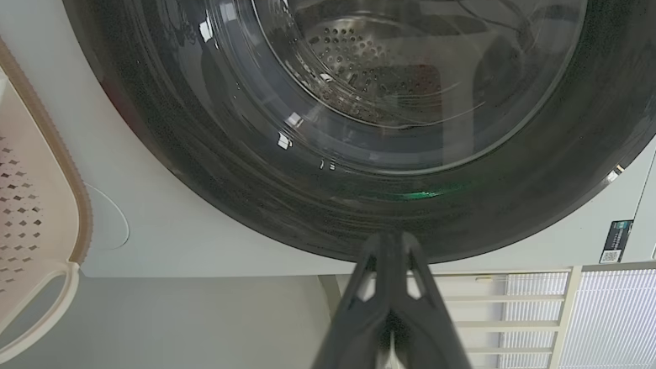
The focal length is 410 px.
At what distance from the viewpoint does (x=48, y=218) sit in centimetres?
46.2

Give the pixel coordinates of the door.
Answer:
(118, 48)

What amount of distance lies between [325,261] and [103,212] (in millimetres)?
258

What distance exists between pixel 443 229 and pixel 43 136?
39.9cm

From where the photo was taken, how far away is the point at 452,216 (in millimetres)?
417

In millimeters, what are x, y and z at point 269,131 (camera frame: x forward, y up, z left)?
(426, 52, 56)

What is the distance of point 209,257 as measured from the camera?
0.499 metres

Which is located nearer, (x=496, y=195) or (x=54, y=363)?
(x=496, y=195)

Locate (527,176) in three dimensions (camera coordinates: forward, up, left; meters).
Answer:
(0.372, 0.008, -0.194)

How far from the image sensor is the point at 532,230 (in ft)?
1.224

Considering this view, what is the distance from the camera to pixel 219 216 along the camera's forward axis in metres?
0.469

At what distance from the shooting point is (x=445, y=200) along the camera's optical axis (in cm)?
42.0

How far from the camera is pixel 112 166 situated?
475 mm

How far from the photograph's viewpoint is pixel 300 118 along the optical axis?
42.9cm

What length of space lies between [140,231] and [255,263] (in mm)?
137

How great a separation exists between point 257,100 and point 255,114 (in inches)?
0.55
